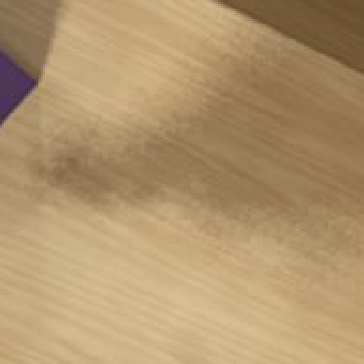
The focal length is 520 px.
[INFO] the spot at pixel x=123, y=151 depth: 0.173 metres
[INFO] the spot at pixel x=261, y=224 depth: 0.173 metres
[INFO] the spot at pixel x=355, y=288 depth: 0.174 metres
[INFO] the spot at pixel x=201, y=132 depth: 0.172 metres
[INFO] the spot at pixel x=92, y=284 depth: 0.176 metres
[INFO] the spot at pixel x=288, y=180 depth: 0.173 metres
